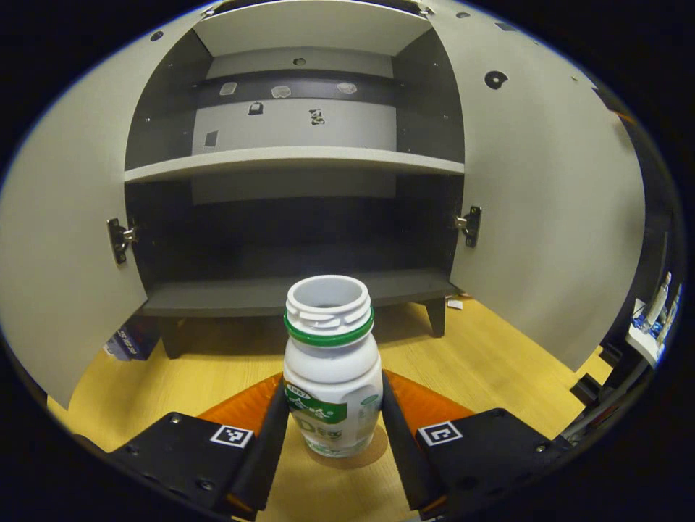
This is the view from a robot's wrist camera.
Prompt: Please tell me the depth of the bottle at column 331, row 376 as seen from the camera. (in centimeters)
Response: approximately 8.4 cm

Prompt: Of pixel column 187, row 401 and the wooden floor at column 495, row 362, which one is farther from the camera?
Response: the wooden floor at column 495, row 362

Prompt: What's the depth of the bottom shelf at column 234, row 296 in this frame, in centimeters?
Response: approximately 28.1 cm

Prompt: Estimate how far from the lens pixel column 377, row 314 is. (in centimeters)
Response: approximately 46.1 cm

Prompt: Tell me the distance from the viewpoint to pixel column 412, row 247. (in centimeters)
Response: approximately 46.4 cm

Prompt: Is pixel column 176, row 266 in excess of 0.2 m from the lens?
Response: yes

